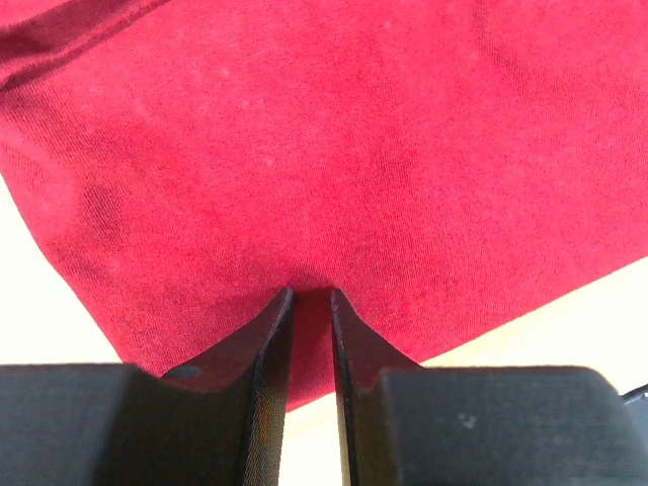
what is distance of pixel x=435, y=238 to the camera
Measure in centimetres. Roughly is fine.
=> 14 cm
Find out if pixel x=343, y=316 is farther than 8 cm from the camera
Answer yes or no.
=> yes
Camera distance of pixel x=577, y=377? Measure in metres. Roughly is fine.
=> 0.03 m
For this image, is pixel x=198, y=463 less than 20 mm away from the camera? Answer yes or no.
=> no
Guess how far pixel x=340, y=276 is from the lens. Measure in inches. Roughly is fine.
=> 6 in
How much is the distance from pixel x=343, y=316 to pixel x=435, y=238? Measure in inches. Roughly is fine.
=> 2 in
